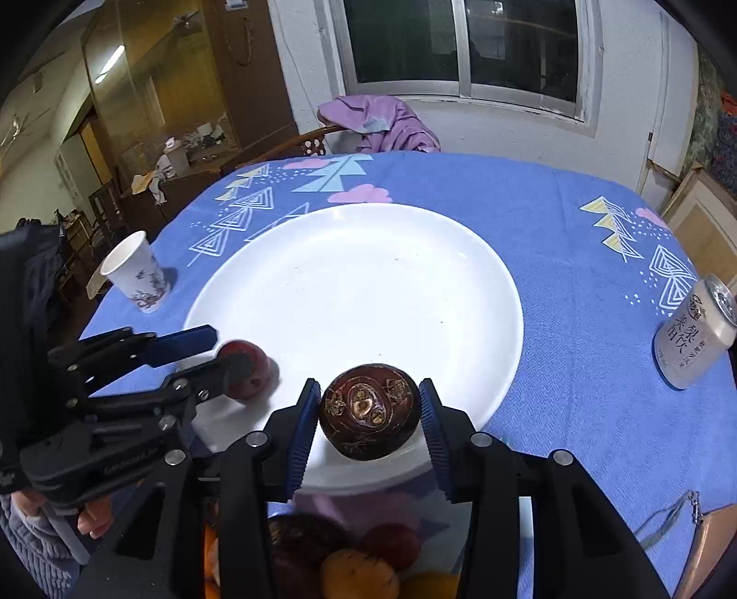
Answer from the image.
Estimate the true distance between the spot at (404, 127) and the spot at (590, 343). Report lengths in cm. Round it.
My estimate is 87 cm.
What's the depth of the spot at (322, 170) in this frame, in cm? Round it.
Maybe 42 cm.
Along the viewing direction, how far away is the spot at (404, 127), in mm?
Around 778 mm.
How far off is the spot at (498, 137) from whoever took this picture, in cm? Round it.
I'd say 92 cm.
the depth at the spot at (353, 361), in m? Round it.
It's 0.20 m away.
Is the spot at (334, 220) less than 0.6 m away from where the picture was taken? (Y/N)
Y.
